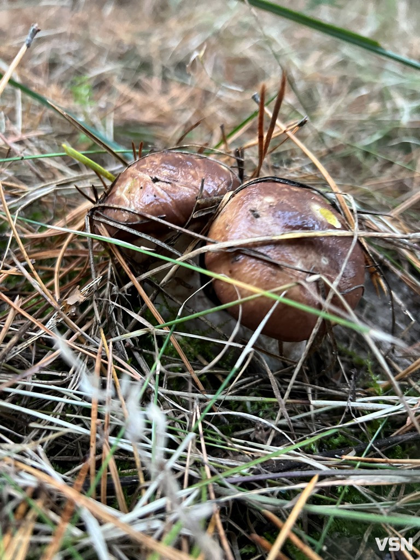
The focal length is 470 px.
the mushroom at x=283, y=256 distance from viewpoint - 12.9 cm
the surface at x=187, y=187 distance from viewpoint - 14.5 cm
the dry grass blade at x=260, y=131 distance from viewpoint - 15.8 cm
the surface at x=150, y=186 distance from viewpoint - 14.3 cm
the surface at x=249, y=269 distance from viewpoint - 12.9 cm
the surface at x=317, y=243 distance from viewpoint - 13.4 cm
